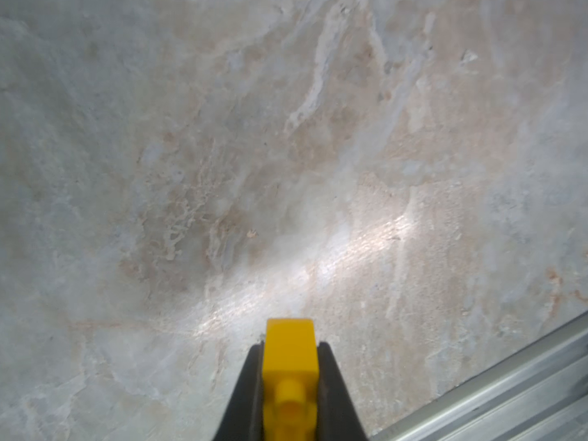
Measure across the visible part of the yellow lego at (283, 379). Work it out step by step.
True size ≈ 1.5 cm
Opposite edges: (262, 379), (318, 379)
Size in pixels = 318 - 262 = 56 px
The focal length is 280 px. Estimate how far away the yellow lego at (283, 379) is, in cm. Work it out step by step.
Distance from the camera = focal length * true size / size in pixels = 280 * 1.5 / 56 = 7.5 cm
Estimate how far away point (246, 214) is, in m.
0.15
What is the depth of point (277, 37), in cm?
14.3
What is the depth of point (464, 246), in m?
0.17
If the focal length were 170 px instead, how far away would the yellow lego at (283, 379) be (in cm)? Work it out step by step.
Distance from the camera = focal length * true size / size in pixels = 170 * 1.5 / 56 = 4.6 cm
